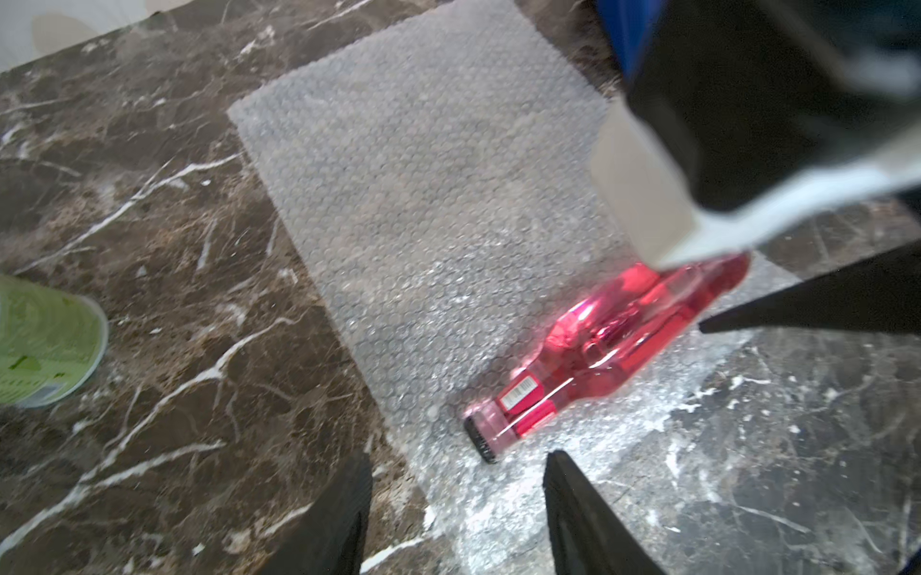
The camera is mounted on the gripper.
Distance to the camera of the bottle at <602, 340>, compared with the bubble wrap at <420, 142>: closer.
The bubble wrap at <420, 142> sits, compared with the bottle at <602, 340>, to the left in the photo.
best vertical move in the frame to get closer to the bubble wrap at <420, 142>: up
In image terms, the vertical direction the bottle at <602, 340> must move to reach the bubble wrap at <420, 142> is up.
